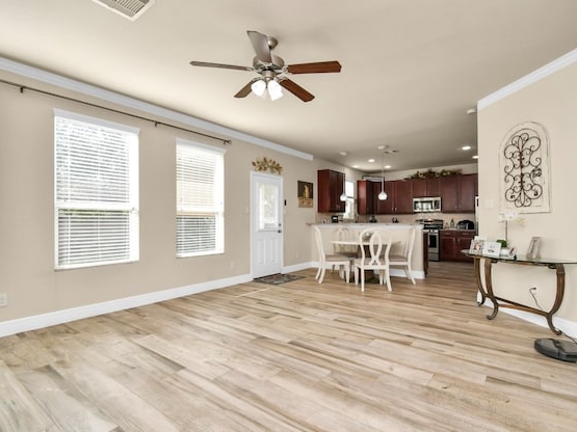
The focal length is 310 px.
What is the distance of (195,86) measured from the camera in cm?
358

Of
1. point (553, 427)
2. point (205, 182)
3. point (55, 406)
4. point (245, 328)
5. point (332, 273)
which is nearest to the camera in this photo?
point (553, 427)

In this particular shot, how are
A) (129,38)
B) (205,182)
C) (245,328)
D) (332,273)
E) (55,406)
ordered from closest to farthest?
(55,406)
(129,38)
(245,328)
(205,182)
(332,273)

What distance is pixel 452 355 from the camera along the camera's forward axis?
2.43m

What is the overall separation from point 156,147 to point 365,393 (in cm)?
389

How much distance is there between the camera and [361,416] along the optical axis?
1.71m

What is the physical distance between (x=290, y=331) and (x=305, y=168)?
186 inches

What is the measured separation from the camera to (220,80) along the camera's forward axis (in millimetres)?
3402

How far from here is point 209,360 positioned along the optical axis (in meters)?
2.45

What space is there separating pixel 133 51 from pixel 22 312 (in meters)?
2.78

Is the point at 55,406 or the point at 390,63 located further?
the point at 390,63

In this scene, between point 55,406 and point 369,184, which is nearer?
point 55,406

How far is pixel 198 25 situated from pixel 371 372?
9.76 feet

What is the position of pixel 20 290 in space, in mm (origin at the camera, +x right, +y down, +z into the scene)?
(-2666, 739, 3143)

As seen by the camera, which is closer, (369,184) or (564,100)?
(564,100)

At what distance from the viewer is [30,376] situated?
2248 mm

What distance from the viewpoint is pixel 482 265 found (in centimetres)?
384

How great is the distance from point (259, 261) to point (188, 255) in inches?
62.5

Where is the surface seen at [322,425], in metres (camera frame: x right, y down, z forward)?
(0.19, 1.12, 1.64)

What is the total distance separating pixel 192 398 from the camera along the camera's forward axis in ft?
6.35

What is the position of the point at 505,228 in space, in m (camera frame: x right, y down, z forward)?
(2.53, 0.15, 3.50)

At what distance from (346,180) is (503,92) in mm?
5448

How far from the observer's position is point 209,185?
16.7 ft
